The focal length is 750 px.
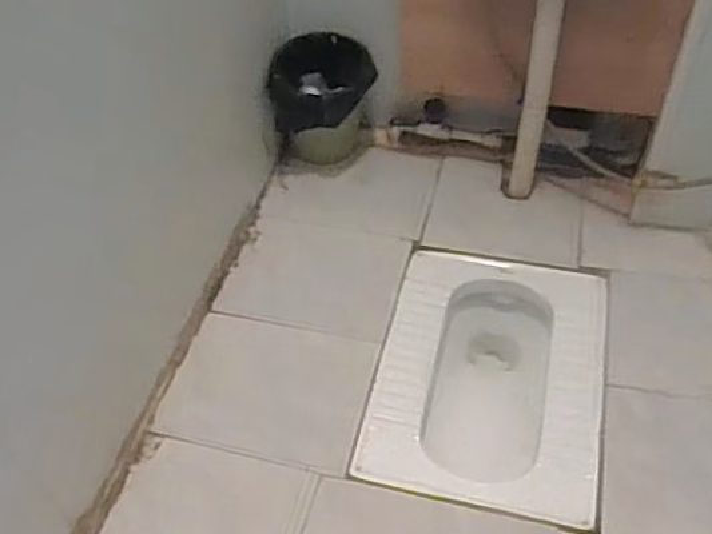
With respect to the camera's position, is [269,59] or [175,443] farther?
[269,59]

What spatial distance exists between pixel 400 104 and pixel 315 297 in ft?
1.925

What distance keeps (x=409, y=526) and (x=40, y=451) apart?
0.587m

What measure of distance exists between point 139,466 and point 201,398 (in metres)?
0.174

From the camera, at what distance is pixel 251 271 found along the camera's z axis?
1649 millimetres

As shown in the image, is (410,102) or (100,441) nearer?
(100,441)

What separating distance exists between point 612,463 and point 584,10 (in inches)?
33.79

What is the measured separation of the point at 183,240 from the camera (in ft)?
4.806

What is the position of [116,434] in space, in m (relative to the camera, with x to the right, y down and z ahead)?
(-0.415, 0.291, 1.289)

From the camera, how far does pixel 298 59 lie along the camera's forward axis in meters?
1.776

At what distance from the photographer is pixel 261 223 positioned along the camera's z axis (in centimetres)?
176.8

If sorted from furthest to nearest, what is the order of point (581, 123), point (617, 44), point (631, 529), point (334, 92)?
1. point (334, 92)
2. point (581, 123)
3. point (617, 44)
4. point (631, 529)

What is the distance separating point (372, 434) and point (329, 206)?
0.646 m

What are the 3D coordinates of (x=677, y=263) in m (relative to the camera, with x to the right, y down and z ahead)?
(0.694, -0.007, 1.635)

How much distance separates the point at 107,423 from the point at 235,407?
0.248m

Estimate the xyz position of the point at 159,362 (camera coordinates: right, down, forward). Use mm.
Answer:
(-374, 182, 1414)

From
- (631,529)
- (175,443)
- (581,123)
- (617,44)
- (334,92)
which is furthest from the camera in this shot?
(334,92)

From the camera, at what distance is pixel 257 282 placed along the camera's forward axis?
1.629 m

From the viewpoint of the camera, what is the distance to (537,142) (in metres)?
1.665

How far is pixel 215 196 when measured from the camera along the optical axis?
1.567 metres

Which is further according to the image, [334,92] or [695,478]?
[334,92]

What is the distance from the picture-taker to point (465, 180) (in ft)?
5.994

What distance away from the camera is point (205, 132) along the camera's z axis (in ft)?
4.934
